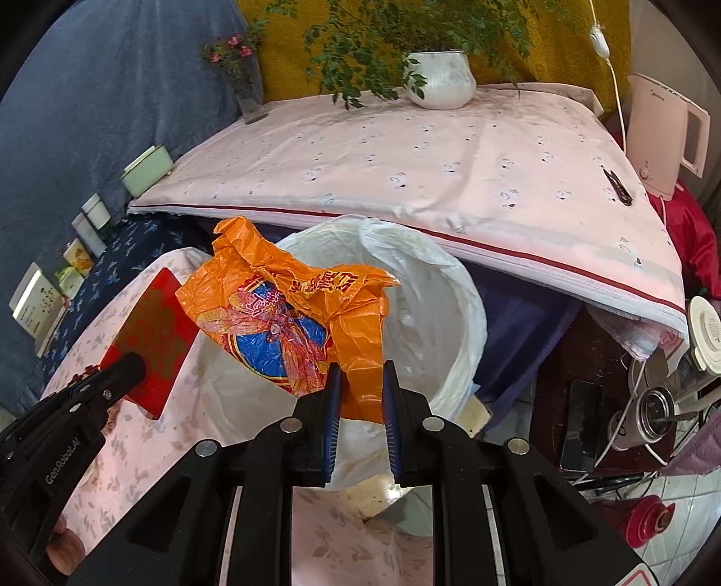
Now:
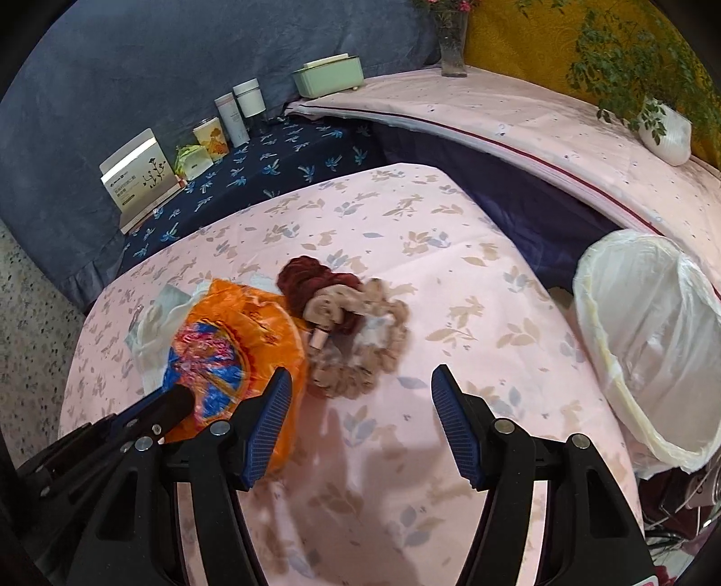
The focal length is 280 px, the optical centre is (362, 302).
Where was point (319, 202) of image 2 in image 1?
[114, 311]
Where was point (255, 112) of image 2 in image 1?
[103, 223]
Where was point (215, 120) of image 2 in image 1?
[76, 241]
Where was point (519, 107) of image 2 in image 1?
[272, 141]
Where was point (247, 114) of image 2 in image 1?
[98, 226]
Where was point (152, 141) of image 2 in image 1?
[38, 272]
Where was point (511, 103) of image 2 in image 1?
[268, 140]
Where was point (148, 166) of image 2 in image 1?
[41, 295]
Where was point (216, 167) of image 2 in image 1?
[85, 283]
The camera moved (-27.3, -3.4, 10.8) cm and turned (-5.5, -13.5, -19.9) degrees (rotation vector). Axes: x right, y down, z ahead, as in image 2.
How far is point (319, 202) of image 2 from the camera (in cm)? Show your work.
Match in image 1: (114, 311)
Lens distortion: too large to triangulate
Depth ≈ 33.2 cm
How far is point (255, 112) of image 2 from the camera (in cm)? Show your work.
Match in image 1: (103, 223)
Lens distortion: too large to triangulate
Depth ≈ 69.9 cm
